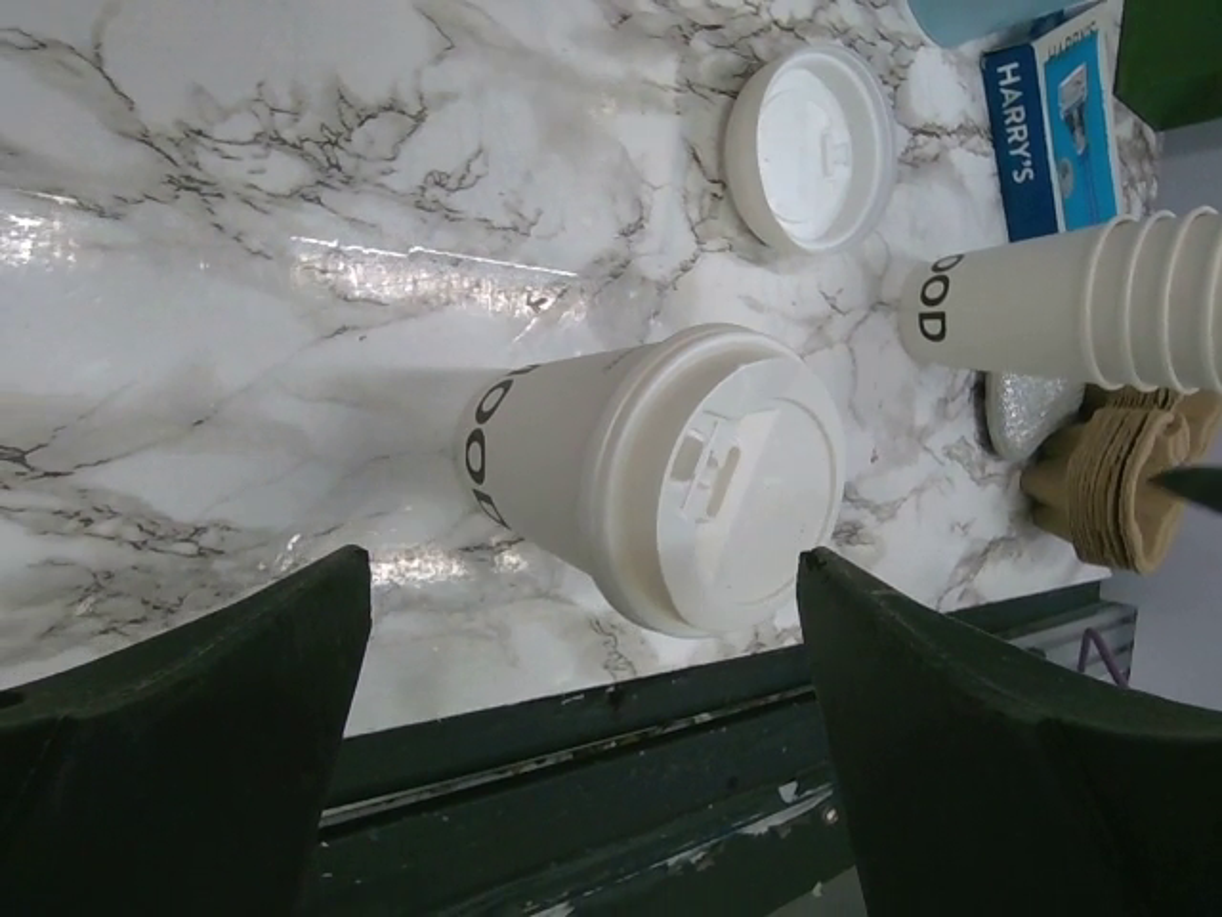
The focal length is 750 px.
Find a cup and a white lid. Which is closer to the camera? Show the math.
Cup: at (673, 467), depth ≈ 18.0 cm
White lid: at (808, 134), depth ≈ 34.9 cm
Depths: 18.0 < 34.9
Answer: cup
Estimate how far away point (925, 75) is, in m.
0.442
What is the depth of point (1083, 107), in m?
0.511
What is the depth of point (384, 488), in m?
0.267
